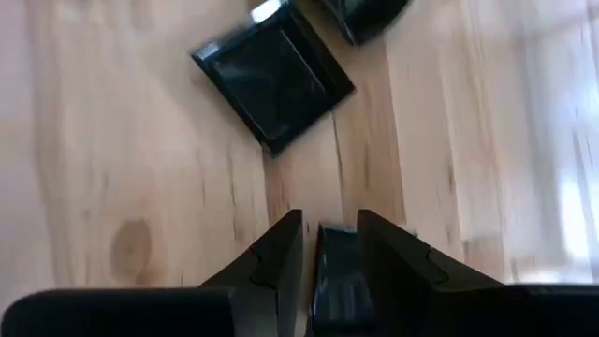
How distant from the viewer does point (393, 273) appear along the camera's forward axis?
0.073 metres

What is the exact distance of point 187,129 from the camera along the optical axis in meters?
0.151

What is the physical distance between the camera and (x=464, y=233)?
20.7 cm

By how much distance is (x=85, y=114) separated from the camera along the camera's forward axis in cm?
13.6

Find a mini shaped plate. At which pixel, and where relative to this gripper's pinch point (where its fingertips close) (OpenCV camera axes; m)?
(334, 271), offset (0.005, 0.036, 0.052)

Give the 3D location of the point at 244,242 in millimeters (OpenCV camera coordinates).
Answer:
(-31, 38, 156)

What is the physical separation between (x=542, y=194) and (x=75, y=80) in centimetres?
31.5

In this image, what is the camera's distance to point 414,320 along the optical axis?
0.208 ft

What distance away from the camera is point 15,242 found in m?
0.124

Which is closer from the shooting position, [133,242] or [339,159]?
[133,242]

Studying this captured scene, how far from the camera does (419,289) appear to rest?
0.060 metres

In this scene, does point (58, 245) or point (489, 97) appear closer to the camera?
point (58, 245)

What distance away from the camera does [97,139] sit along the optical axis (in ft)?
0.449

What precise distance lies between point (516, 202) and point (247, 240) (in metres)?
0.202

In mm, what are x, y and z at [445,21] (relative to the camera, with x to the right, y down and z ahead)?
(101, -106, 216)

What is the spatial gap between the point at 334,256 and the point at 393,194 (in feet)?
0.187

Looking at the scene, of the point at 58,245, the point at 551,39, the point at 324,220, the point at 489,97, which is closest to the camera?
the point at 58,245

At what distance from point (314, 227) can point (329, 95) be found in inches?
2.91

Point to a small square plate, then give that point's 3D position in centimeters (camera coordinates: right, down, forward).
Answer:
[272, 84], at (-1.7, -4.4, 15.9)
